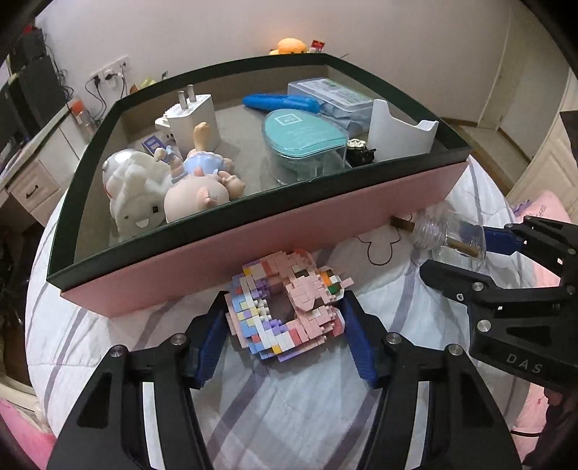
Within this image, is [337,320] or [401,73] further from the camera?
[401,73]

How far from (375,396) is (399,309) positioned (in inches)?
2.01

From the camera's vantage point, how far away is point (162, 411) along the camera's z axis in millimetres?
41

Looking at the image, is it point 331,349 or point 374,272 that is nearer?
point 331,349

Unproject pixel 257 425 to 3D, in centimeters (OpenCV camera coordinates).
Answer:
(-1.3, 9.2, 8.0)

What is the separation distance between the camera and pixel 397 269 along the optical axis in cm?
12.4

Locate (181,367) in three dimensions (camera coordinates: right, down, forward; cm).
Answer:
(-3.7, 4.6, 6.4)

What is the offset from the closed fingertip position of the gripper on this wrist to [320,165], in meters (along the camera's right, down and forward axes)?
(0.023, -0.081, 0.006)

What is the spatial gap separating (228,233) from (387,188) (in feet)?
0.264

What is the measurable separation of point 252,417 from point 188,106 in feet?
0.671

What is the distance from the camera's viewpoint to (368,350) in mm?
71

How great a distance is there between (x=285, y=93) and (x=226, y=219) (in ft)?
0.805

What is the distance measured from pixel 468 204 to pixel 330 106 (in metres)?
0.156

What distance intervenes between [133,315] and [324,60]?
34.1 centimetres

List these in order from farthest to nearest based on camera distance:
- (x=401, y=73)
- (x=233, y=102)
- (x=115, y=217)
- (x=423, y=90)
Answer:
(x=423, y=90)
(x=401, y=73)
(x=233, y=102)
(x=115, y=217)

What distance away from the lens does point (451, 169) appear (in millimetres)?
114

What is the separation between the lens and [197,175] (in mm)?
112

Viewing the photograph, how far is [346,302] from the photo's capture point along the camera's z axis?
0.332ft

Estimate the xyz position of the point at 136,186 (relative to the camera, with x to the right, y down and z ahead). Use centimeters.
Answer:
(-8.6, -3.0, 10.7)

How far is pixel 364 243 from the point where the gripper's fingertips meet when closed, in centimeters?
6.0

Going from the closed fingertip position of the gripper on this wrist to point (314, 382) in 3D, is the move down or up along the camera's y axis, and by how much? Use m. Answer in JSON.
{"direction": "down", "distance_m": 0.037}

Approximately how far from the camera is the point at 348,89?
0.191 metres

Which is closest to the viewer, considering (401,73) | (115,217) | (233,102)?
(115,217)

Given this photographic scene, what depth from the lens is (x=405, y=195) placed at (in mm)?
117

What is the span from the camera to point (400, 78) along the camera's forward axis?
3.939 ft

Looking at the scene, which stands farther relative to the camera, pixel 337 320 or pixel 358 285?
pixel 358 285

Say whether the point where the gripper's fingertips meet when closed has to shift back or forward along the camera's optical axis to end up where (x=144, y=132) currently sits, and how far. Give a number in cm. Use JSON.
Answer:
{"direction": "forward", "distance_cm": 8.1}
